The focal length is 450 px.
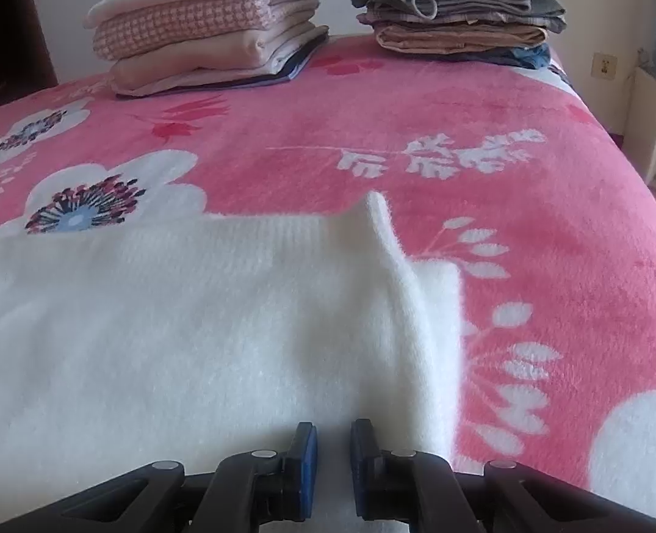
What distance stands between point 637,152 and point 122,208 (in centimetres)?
154.3

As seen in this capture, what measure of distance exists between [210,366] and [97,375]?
5.3 cm

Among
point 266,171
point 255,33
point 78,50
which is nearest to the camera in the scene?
point 266,171

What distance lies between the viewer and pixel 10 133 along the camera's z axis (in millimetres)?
649

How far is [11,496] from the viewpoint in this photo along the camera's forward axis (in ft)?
0.40

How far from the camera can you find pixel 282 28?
0.57m

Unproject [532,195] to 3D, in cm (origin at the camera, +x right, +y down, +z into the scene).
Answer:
(13.5, -5.1, 28.1)

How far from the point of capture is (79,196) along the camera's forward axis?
380 mm

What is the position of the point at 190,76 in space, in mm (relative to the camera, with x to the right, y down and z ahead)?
(-189, -268, 578)

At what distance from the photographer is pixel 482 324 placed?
0.667 feet

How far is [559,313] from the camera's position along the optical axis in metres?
0.20

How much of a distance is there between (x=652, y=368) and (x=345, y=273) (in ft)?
0.50

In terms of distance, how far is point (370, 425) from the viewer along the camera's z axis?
0.13 meters

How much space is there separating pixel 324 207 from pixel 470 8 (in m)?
0.39

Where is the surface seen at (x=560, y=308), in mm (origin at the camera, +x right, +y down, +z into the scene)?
(115, 18, 205)

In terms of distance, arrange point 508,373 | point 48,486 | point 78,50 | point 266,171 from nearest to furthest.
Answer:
point 48,486 < point 508,373 < point 266,171 < point 78,50

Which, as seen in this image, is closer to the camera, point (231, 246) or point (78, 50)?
point (231, 246)

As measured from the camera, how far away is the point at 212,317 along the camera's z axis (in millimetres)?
197

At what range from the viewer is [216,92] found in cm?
56.0

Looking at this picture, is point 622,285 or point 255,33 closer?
point 622,285

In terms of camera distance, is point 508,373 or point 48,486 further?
point 508,373

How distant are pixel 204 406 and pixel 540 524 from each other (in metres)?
0.13
